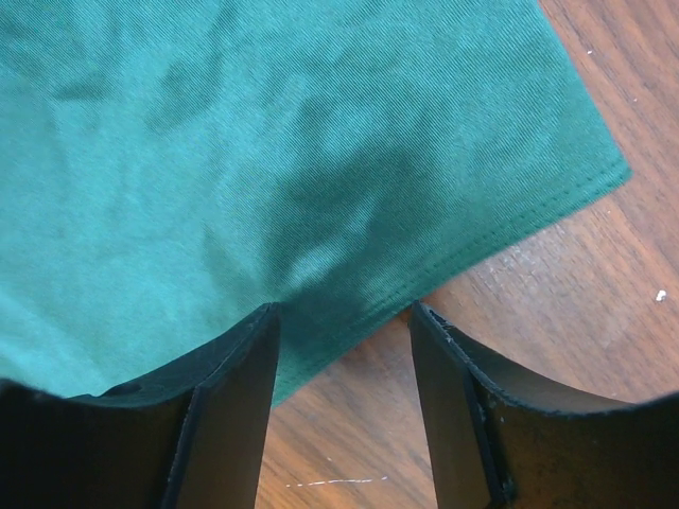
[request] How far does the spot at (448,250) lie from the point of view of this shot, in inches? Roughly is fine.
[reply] 6 in
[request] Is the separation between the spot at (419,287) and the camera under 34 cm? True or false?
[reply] True
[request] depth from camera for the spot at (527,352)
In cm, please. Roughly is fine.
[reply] 15 cm
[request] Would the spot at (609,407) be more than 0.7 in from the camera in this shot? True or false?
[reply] True
